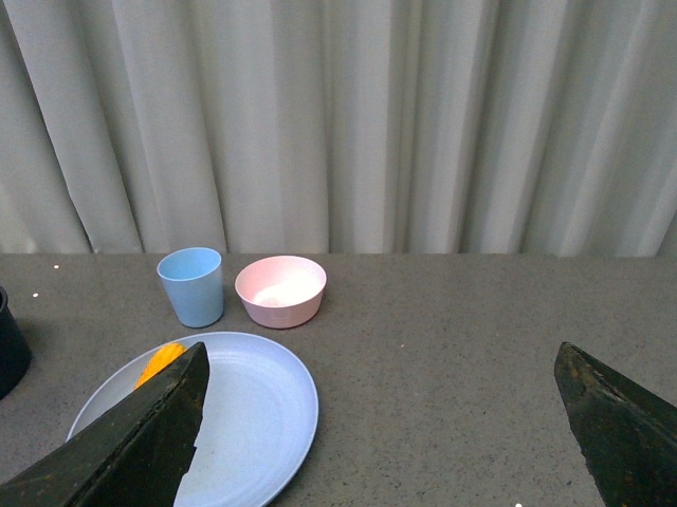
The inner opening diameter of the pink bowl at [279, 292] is 11.8 centimetres.
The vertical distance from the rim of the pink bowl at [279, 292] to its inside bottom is 4.4 centimetres.
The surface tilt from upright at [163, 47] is 3°.
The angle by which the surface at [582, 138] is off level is 90°.
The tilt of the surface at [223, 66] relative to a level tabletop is 89°.
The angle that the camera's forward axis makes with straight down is 61°.
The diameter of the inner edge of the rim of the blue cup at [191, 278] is 7.5 centimetres.
